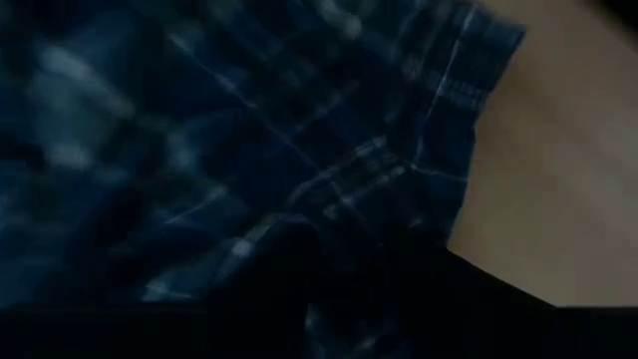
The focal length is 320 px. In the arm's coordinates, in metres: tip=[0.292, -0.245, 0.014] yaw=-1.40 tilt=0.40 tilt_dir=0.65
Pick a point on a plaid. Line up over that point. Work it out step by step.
Plaid: at (215, 121)
Where the gripper would land: (352, 234)
Offset right in the image ≈ -0.050 m
Offset up in the image ≈ 0.040 m
Image right, in the arm's axes = (cos(yaw), sin(yaw)) = (cos(-1.40), sin(-1.40)) = (0.170, -0.985)
Image up, in the arm's axes = (-sin(yaw), cos(yaw)) = (0.985, 0.170)
Move = offset right × image right + offset up × image up = -0.050 × (0.170, -0.985) + 0.040 × (0.985, 0.170) = (0.031, 0.056) m
Target = tip + move = (0.292, -0.245) + (0.031, 0.056) = (0.323, -0.189) m
Length of the move = √(0.031² + 0.056²) = 0.064 m
Lined up before moving (within 0.02 m)? 0.064 ≥ 0.02, so no
